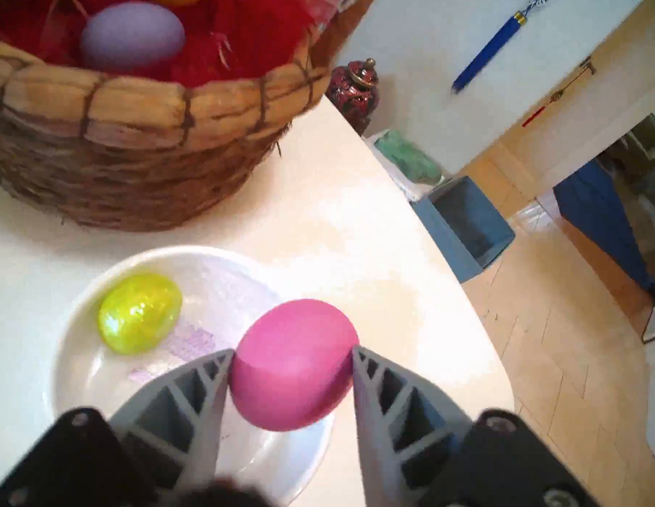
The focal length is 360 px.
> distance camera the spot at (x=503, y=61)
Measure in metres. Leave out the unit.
1.15
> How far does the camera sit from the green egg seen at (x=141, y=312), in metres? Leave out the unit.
0.15
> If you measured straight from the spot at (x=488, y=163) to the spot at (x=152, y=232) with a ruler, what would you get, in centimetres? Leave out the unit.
269
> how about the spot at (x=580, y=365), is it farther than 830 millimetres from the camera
yes
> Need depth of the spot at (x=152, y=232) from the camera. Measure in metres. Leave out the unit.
0.23
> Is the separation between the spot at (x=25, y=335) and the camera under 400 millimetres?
yes
